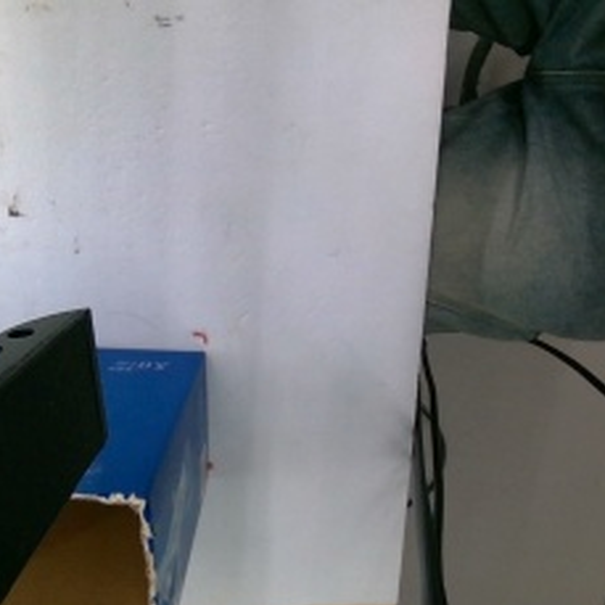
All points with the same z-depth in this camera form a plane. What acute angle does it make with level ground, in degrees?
16 degrees
